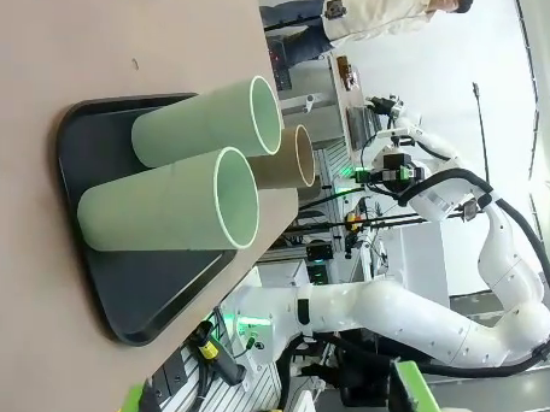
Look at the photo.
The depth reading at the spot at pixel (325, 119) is 3.04 m.
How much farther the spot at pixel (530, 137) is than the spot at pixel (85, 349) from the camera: 2.72 m.
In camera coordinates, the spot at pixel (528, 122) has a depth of 3.05 m.
